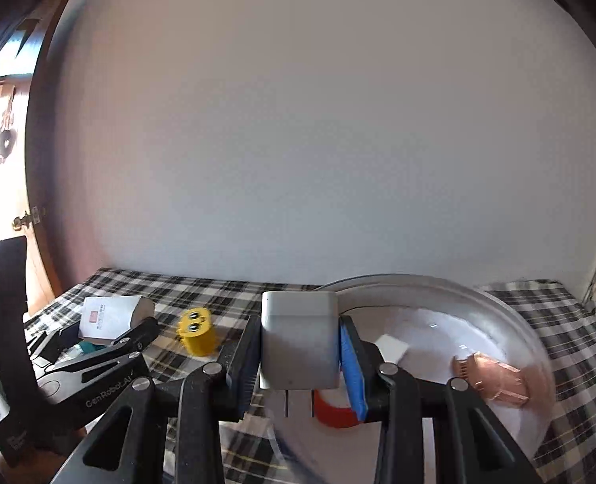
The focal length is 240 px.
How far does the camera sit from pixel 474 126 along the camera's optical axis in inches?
10.67

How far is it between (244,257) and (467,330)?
366mm

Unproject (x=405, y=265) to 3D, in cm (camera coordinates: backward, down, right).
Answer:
(-36.8, 3.7, 17.5)

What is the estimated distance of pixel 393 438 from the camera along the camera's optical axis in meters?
0.043

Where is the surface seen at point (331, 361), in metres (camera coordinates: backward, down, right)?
(-0.102, 0.055, 0.016)

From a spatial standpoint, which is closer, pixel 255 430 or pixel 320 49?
pixel 255 430

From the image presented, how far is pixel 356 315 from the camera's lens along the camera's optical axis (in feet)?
0.937

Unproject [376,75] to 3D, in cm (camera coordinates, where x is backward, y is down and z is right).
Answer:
(-28.2, -24.5, 11.3)

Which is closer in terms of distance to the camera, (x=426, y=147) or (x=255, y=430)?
(x=255, y=430)

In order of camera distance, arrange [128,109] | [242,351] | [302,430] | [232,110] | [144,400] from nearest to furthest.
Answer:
[144,400] → [242,351] → [302,430] → [232,110] → [128,109]

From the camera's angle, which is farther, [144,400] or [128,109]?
[128,109]

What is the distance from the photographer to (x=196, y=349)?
9.64 inches

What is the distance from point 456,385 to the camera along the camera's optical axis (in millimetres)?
59

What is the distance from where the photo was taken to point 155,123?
37.5cm

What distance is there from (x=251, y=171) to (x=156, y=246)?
10.61 inches

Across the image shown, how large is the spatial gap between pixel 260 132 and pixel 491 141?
371 millimetres

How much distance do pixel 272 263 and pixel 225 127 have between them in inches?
9.67

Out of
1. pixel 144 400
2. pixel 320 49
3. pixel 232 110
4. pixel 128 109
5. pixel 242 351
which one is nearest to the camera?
pixel 144 400

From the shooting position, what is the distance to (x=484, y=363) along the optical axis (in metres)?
0.151

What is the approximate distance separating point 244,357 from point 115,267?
24.94 inches

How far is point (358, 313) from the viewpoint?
0.945 feet

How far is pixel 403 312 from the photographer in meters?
0.288

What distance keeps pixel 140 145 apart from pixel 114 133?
0.365ft
